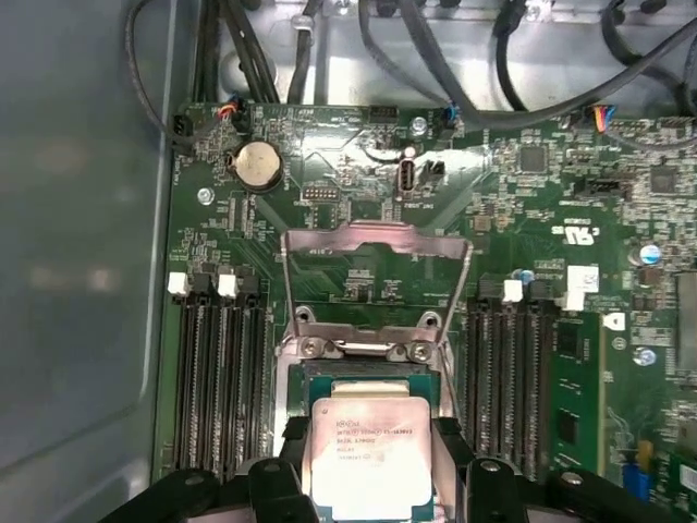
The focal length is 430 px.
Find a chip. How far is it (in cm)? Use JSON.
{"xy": [664, 177], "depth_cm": 19.0}
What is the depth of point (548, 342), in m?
0.18
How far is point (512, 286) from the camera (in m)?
0.17
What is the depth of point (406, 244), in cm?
13.8
